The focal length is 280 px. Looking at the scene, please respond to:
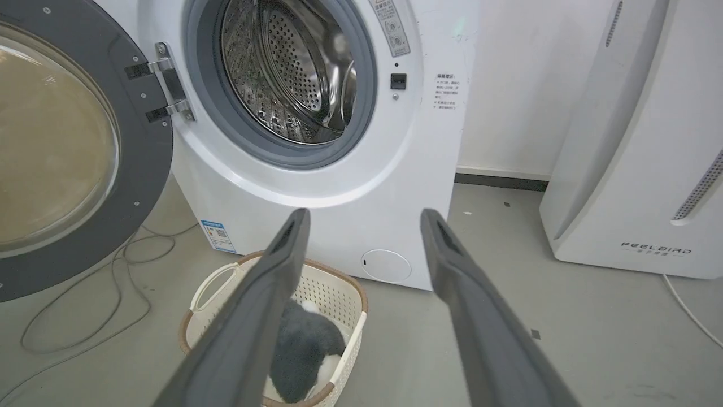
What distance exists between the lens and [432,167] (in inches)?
17.39

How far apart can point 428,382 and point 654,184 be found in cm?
57.0

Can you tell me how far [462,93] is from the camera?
0.364 meters

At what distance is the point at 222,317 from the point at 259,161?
532 millimetres

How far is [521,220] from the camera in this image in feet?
2.757

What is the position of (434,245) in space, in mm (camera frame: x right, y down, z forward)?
(25, 15, 95)

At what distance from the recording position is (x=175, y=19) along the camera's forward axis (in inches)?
17.06

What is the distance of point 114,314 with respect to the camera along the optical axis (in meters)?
0.659

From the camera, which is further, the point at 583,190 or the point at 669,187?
the point at 583,190

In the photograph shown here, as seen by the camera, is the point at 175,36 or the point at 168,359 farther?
the point at 168,359

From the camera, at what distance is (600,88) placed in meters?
0.547

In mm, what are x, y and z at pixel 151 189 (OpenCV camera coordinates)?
(-380, -20, 498)

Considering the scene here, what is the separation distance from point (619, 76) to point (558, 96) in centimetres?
30.2

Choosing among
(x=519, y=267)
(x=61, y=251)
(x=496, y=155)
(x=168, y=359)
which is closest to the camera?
(x=61, y=251)

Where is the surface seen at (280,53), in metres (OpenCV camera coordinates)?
(-0.201, -0.373, 0.702)

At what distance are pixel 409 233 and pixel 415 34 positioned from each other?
335 millimetres

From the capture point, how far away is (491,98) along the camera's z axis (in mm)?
817

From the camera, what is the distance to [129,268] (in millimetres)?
784

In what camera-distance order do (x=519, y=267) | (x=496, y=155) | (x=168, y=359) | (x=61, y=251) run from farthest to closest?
(x=496, y=155), (x=519, y=267), (x=168, y=359), (x=61, y=251)

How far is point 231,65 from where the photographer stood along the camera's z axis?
552 mm

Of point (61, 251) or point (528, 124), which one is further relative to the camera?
point (528, 124)

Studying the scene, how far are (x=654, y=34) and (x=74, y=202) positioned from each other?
93.7 centimetres

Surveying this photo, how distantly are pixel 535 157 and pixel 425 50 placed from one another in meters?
0.723
